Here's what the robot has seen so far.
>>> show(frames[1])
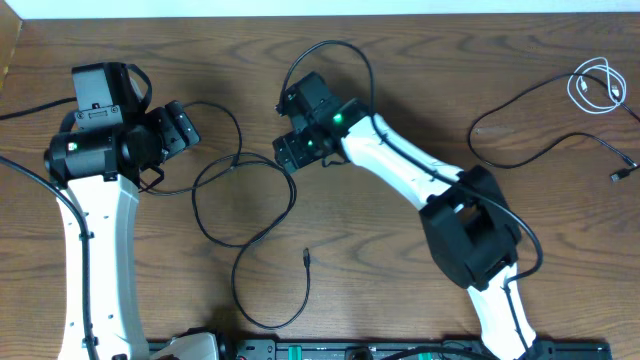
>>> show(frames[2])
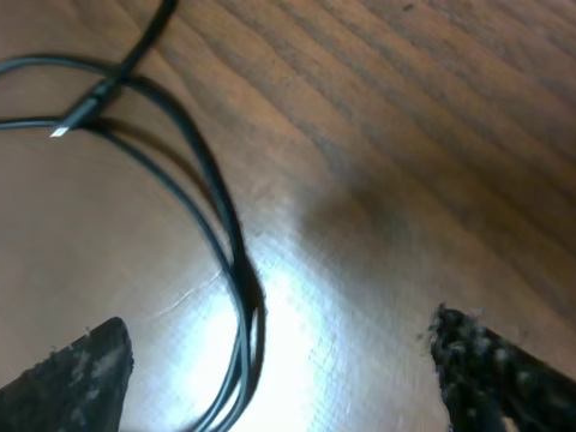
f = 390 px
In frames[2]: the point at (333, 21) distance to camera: 143 mm
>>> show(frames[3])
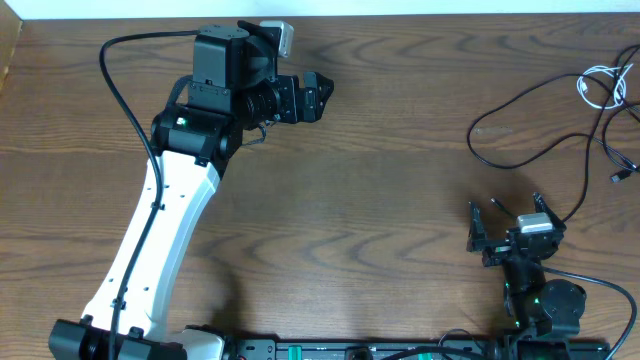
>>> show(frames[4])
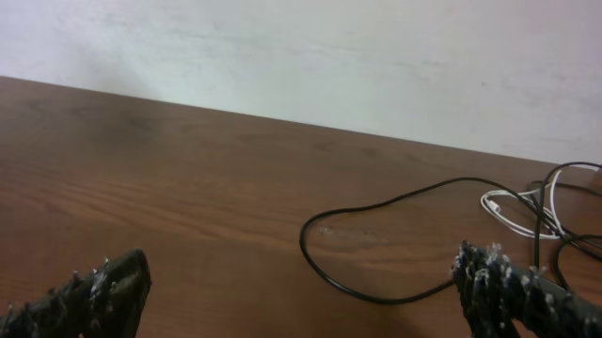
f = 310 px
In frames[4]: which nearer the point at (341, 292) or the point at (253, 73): the point at (341, 292)
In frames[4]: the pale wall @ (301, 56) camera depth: 556 mm
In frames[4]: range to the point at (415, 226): 385 mm
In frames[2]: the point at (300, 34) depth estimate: 147 mm
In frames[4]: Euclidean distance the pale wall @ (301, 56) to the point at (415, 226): 356 mm
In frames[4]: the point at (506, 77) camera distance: 536 mm
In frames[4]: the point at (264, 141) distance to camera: 536 mm
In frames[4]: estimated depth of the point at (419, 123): 597 mm
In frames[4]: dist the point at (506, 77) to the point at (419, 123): 163 mm
